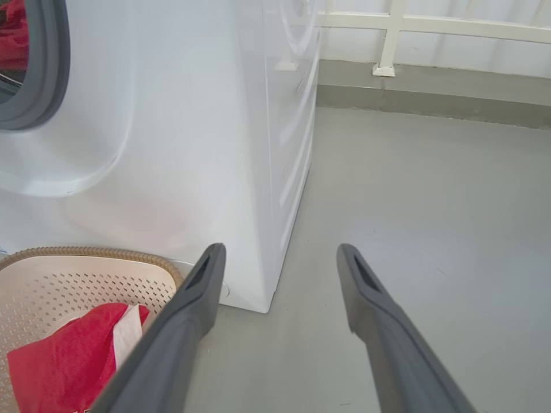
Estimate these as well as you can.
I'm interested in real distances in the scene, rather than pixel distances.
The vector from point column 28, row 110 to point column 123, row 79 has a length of 13.0 cm.
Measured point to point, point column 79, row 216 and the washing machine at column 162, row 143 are 20.4 cm apart.
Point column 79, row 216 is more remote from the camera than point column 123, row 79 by 12.5 cm.
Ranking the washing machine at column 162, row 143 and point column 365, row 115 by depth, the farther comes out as point column 365, row 115.
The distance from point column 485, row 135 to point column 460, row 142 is 9.8 cm.
